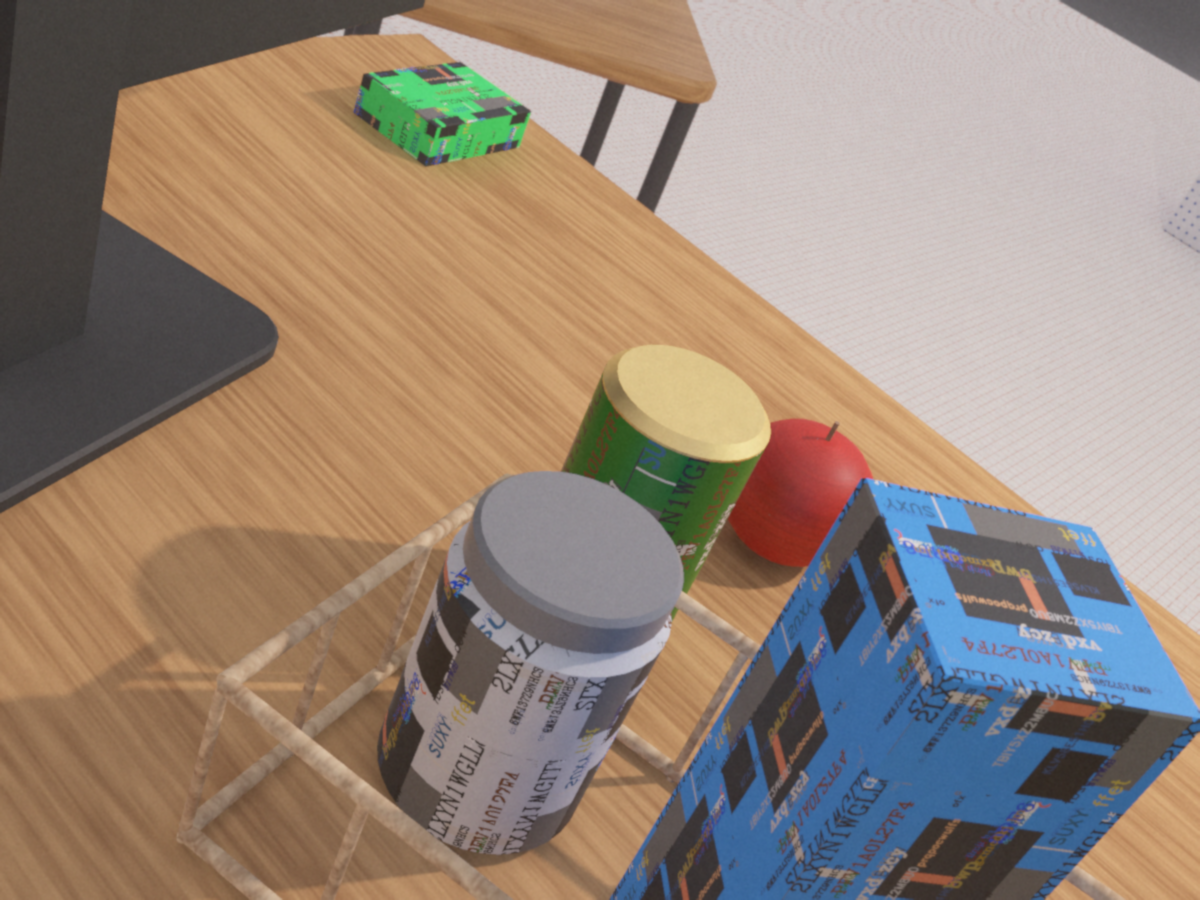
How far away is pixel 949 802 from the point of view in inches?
12.45

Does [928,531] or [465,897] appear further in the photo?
[465,897]

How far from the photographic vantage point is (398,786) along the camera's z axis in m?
0.448

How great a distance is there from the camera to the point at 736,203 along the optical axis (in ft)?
8.206

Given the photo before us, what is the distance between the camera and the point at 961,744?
303 mm

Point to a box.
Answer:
(441, 112)

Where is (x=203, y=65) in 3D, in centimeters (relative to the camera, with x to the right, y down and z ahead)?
(-17.6, -17.0, 59.6)

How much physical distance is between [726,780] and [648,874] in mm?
59

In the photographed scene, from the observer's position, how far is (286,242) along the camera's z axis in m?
0.708

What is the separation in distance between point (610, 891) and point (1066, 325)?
2.343 metres

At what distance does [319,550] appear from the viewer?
0.540 m

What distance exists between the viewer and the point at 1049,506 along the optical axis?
6.652 ft

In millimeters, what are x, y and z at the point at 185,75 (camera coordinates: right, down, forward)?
(-251, -227, 814)

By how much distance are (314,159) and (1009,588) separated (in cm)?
57.4

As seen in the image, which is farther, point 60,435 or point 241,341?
point 241,341

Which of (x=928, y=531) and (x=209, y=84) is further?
(x=209, y=84)

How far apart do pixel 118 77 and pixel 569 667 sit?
11.44 inches

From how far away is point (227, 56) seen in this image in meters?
0.608
